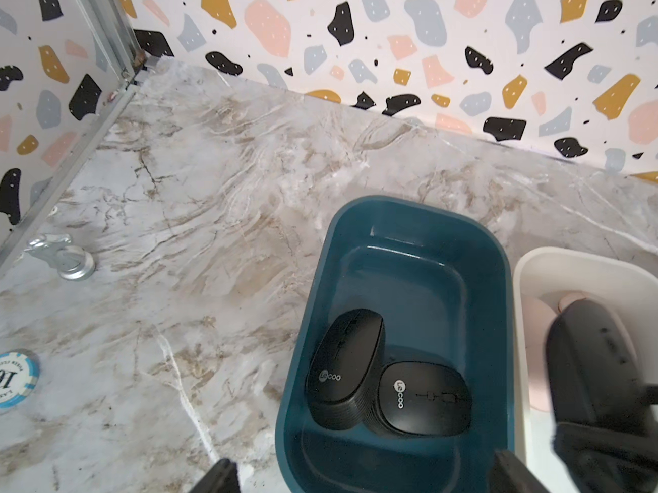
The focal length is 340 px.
> Which side edge, left or right, would the metal knob leave the frame through if it took the longest horizontal path out?
Right
> If the image is revealed gradually from the bottom up, which of the blue poker chip at pixel [6, 380] or the metal knob appears first?
The blue poker chip
> If you stood where the camera is, facing the same way, which way, left or right, would you turn your head to look straight at the metal knob?
Left
